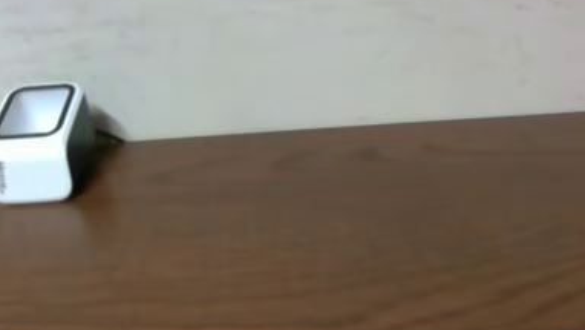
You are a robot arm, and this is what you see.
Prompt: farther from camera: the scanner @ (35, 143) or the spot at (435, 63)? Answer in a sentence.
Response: Measured from the camera, the farther of the scanner @ (35, 143) and the spot at (435, 63) is the spot at (435, 63).

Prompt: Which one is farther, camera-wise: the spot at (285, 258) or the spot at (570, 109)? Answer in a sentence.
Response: Looking at the spot at (285, 258) and the spot at (570, 109), the one further back is the spot at (570, 109).

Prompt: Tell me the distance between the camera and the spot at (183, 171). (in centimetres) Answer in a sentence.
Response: The camera's distance to the spot at (183, 171) comes out to 53 cm.

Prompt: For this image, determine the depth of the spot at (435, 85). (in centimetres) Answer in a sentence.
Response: The depth of the spot at (435, 85) is 59 cm.

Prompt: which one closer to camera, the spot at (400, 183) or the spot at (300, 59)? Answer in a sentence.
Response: Of the spot at (300, 59) and the spot at (400, 183), the one nearer the lens is the spot at (400, 183).

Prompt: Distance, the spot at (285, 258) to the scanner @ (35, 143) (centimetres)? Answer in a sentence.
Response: Measured point to point, the spot at (285, 258) and the scanner @ (35, 143) are 27 cm apart.

